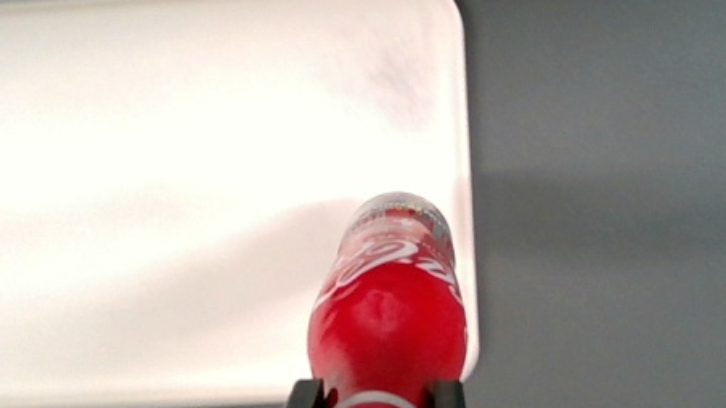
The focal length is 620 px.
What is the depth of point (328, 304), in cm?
17.5
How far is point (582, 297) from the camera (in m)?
0.41
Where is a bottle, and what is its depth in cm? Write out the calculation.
Location: (389, 315)
Edges: (315, 376), (456, 378)
Size in pixels = √((456 − 315)² + (378 − 376)²) = 141 px
True size ≈ 3.7 cm
Depth = focal length × true size ÷ size in pixels = 620 × 3.7 ÷ 141 = 16.3 cm
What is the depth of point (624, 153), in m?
0.38
